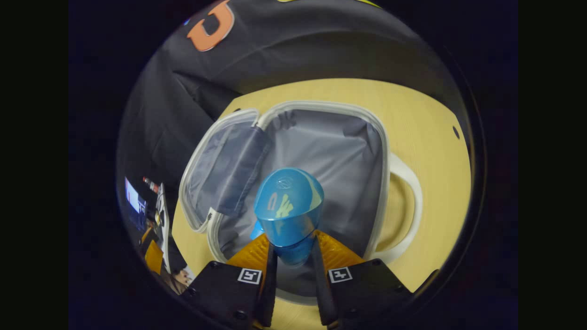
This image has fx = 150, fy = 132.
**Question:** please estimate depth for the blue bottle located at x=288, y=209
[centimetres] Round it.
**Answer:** 8 centimetres

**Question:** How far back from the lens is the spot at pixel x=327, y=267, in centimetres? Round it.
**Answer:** 8 centimetres

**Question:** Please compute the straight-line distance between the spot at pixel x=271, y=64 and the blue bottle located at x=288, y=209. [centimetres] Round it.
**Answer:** 58 centimetres

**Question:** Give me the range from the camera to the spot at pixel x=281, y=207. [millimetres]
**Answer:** 78 millimetres

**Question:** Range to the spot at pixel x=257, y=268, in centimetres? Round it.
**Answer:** 7 centimetres

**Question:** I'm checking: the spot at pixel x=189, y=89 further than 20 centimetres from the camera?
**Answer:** yes

